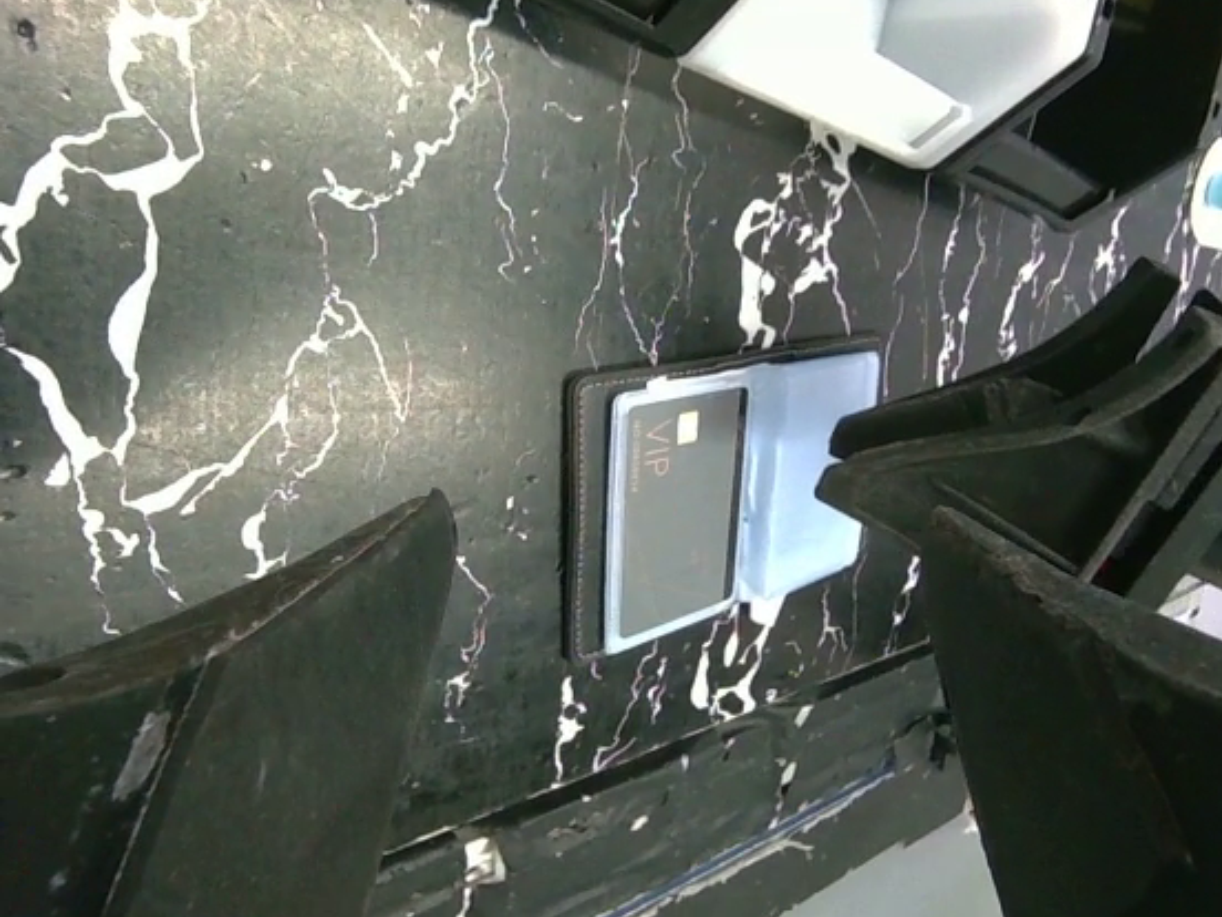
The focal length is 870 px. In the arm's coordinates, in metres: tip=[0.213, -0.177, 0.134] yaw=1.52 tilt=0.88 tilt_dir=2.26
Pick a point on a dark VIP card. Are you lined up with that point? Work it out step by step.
Dark VIP card: pixel (676, 446)
Going straight down, the gripper lands at: (391, 367)
Error right in the picture ≈ 0.090 m
Error up in the picture ≈ -0.042 m
Picture right, in the arm's axes = (cos(yaw), sin(yaw)) = (cos(1.52), sin(1.52)) = (0.051, 0.999)
Picture up, in the arm's axes = (-sin(yaw), cos(yaw)) = (-0.999, 0.051)
Move = error right * picture right + error up * picture up = 0.090 * (0.051, 0.999) + (-0.042) * (-0.999, 0.051) = (0.047, 0.088) m
Goal = tip + move = (0.213, -0.177) + (0.047, 0.088) = (0.260, -0.089) m
Length of the move = sqrt(0.047^2 + 0.088^2) = 0.100 m
Lined up (within 0.02 m)? 0.100 >= 0.02, so no
